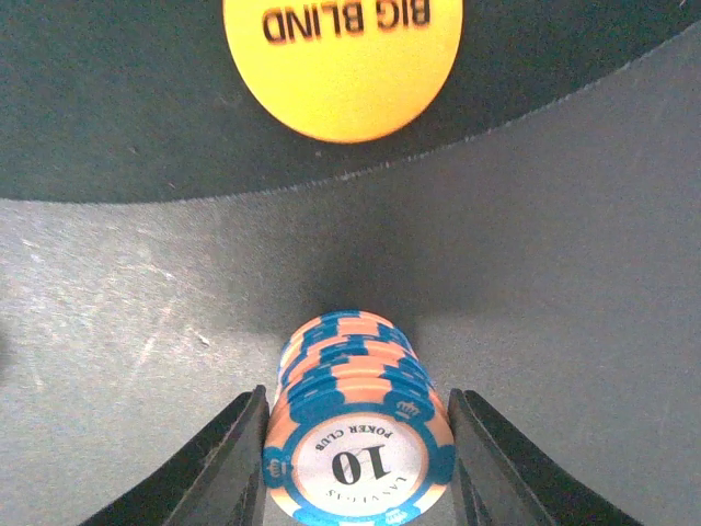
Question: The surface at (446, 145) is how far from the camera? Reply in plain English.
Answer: From the viewpoint of this photo, the surface at (446, 145) is 10.3 centimetres away.

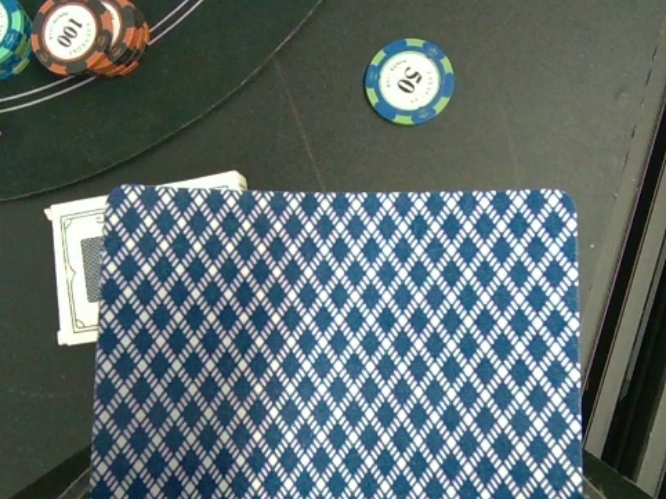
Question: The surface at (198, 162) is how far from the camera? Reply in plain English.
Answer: From the viewpoint of this photo, the surface at (198, 162) is 25.9 centimetres away.

